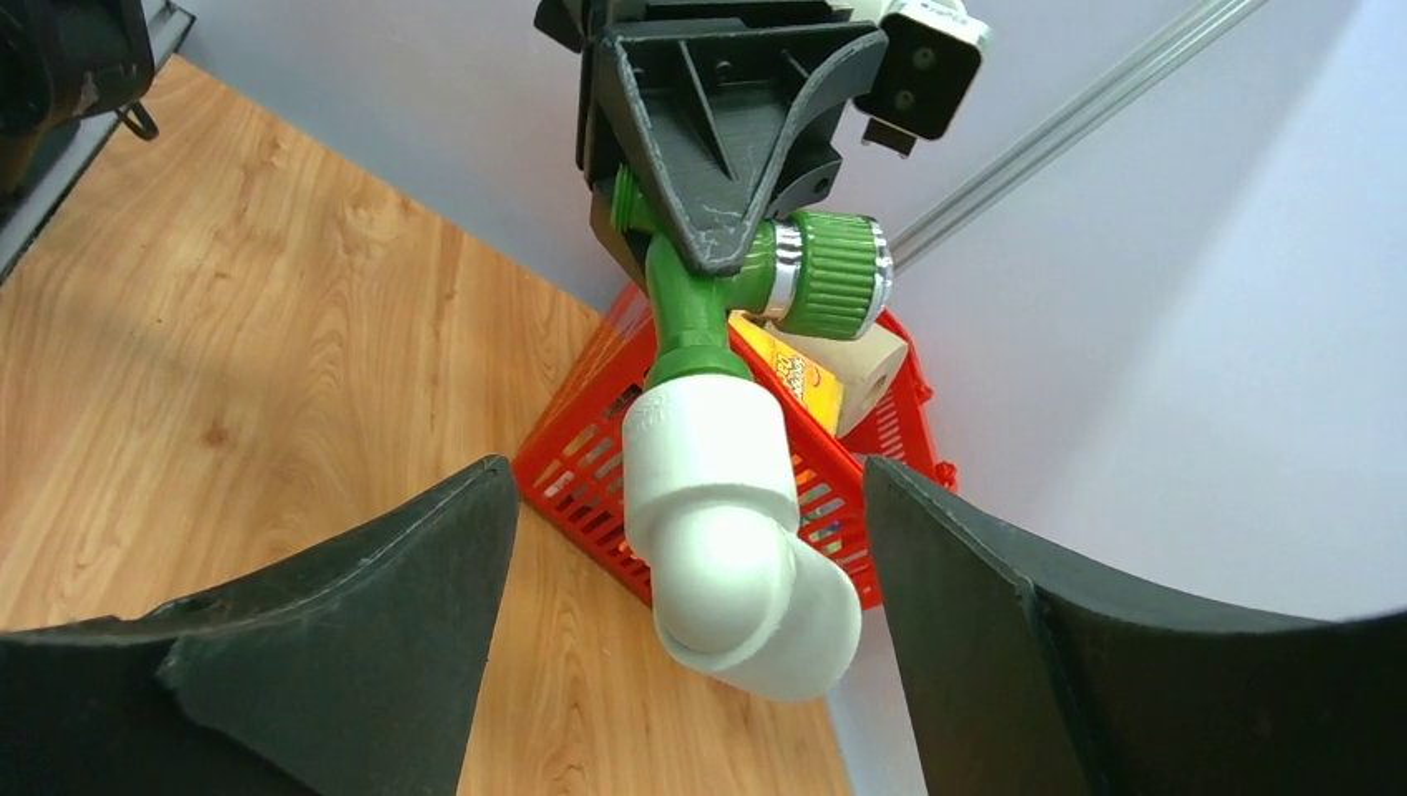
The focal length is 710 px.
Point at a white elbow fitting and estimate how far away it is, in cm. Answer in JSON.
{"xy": [754, 596], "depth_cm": 12.6}
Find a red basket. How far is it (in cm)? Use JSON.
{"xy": [569, 456], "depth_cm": 52.9}
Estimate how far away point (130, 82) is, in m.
0.353
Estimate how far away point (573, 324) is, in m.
0.787
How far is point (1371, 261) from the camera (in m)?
0.587
